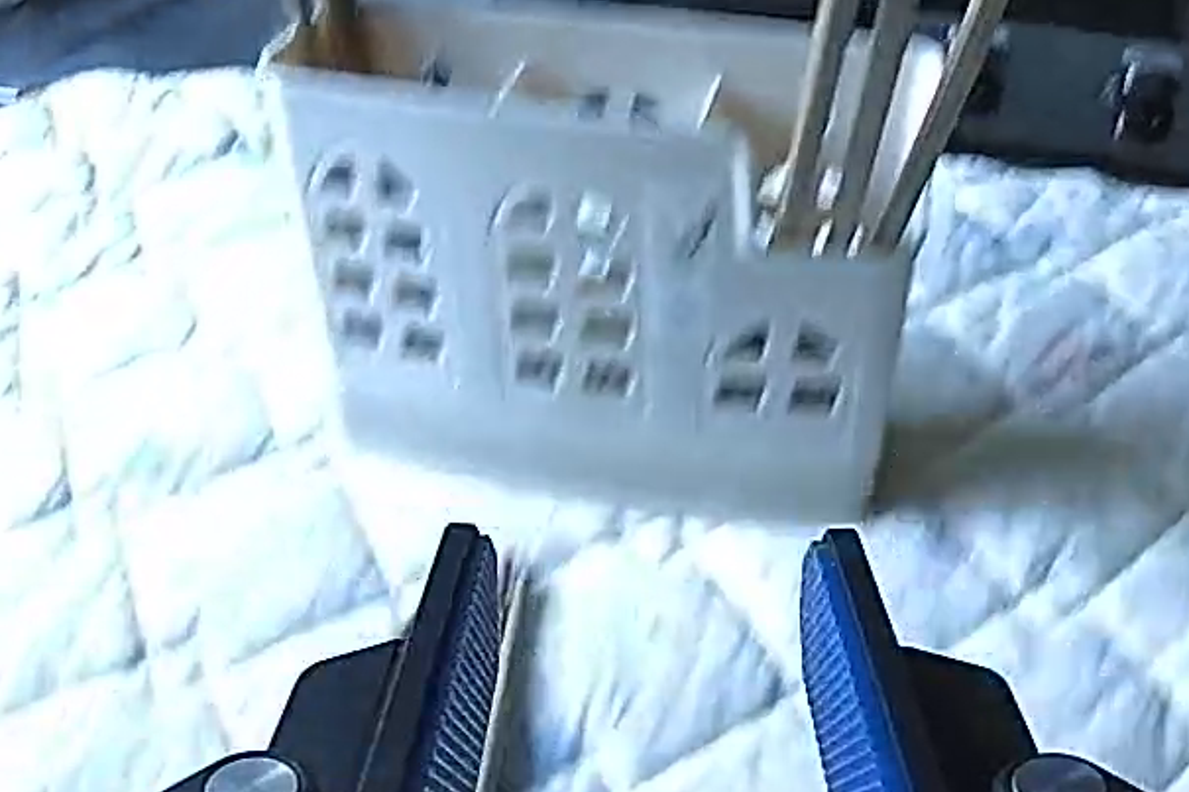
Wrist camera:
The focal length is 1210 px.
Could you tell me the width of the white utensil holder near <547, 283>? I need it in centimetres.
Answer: Approx. 18.2 cm.
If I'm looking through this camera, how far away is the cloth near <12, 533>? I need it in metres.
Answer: Approx. 0.370 m.
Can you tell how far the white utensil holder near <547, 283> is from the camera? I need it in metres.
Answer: Approx. 0.349 m.
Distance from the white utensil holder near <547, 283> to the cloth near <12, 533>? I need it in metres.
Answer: Approx. 0.209 m.
